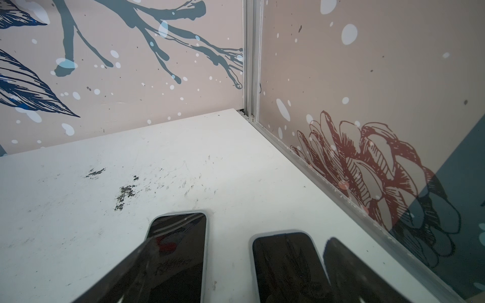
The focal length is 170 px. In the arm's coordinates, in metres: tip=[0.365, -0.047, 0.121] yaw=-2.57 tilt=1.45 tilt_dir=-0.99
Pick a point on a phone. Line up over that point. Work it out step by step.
Phone: pixel (288, 266)
Spot straight below the gripper: below the picture
Offset right in the picture ≈ 0.049 m
Offset up in the picture ≈ 0.034 m
Picture right, in the arm's axes = (cos(yaw), sin(yaw)) = (cos(-2.57), sin(-2.57)) = (-0.841, -0.541)
Picture up, in the arm's axes = (-sin(yaw), cos(yaw)) = (0.541, -0.841)
Move = offset right · picture right + offset up · picture up = 0.049 · (-0.841, -0.541) + 0.034 · (0.541, -0.841) = (-0.023, -0.055) m
Goal = tip + move = (0.365, -0.047) + (-0.023, -0.055) = (0.342, -0.102) m
Length of the move = √((-0.023)² + (-0.055)²) = 0.060 m
Lined up before moving (within 0.02 m)? 0.060 ≥ 0.02, so no
